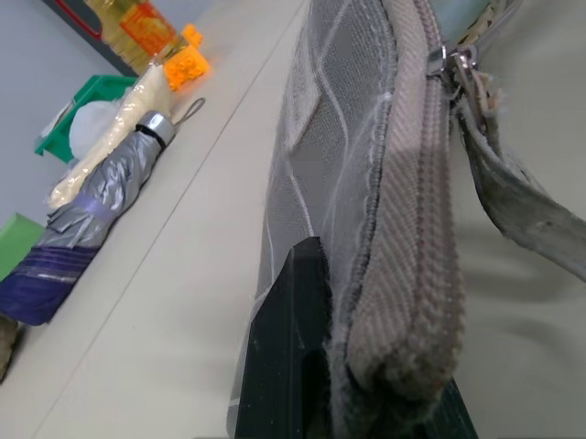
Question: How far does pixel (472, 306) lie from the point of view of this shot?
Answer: The camera is 11.8 cm from pixel (472, 306).

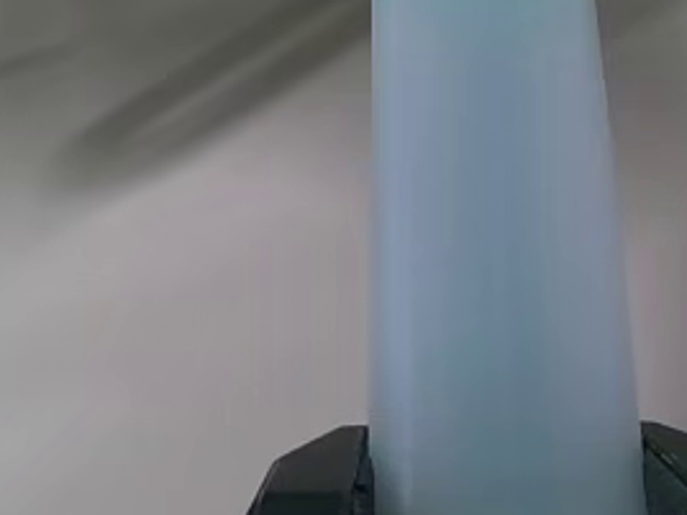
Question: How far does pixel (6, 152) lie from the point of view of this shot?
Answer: The camera is 23.7 cm from pixel (6, 152).

